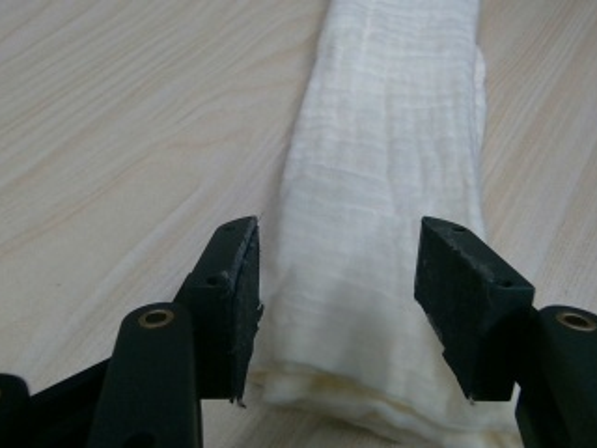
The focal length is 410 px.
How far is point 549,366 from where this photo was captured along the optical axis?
0.060 metres

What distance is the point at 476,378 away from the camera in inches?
2.91

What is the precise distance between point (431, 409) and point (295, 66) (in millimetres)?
159

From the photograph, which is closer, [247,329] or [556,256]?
[247,329]

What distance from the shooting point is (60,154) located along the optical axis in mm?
170

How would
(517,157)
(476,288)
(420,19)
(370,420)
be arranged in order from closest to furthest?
(476,288) < (370,420) < (517,157) < (420,19)

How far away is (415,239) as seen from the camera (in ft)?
0.504

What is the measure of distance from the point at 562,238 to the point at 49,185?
0.203 meters

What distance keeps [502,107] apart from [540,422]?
0.524 ft

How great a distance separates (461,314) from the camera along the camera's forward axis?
0.078 metres

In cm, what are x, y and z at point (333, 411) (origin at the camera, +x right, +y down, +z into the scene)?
(1.1, 5.8, 12.5)

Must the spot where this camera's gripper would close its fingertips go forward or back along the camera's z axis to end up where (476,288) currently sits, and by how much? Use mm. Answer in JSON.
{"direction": "back", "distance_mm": 40}

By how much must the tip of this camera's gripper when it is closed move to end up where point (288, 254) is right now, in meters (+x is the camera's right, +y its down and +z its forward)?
(-0.015, 0.004, 0.037)

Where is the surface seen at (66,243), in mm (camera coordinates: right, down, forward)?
(-86, 7, 151)

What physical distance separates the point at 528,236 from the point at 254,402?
118 millimetres

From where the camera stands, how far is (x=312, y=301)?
0.142m

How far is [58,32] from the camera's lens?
0.207 meters

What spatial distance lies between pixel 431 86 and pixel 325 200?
0.083 meters

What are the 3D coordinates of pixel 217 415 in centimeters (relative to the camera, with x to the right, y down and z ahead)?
(-2.5, 5.9, 12.4)

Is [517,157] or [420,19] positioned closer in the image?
[517,157]

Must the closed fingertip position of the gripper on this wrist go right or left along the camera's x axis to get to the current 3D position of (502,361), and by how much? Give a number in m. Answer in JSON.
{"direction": "right", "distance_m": 0.026}

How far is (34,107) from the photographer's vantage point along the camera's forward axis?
182 mm

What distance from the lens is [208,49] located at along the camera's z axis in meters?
0.202

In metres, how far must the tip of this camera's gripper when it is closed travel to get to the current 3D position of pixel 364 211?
0.049

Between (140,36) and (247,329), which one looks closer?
(247,329)

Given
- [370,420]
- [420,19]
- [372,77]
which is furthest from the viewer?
[420,19]

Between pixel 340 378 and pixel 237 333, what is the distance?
6.7cm
